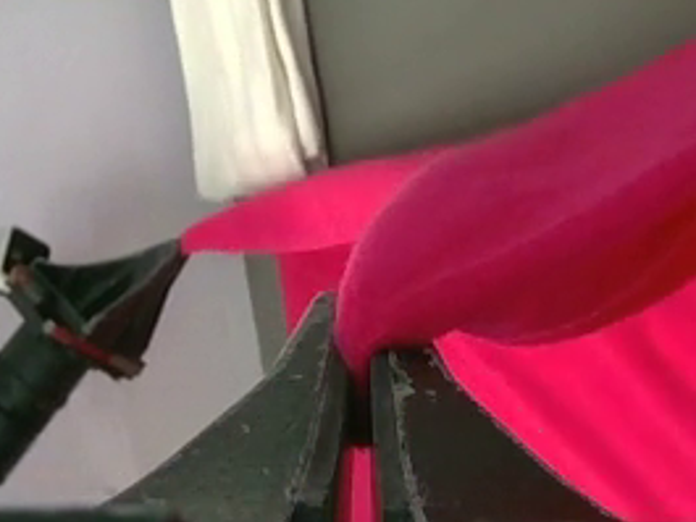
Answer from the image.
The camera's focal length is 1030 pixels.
3D dist the spot at column 38, row 481 to the spot at column 466, row 292 (m): 0.775
the spot at column 466, row 292 depth value (m): 0.145
farther target (the spot at column 671, row 342, the spot at column 208, row 502): spot at column 671, row 342
